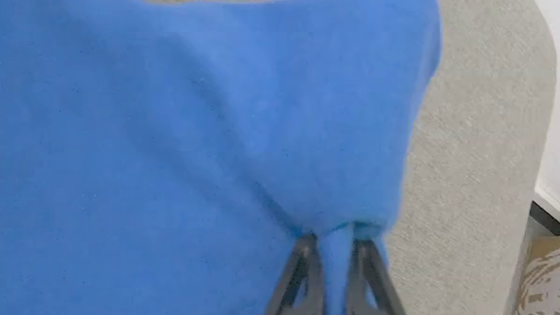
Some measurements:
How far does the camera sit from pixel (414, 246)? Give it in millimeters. 237
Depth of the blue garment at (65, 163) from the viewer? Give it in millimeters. 158
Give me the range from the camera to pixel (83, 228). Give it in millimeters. 153
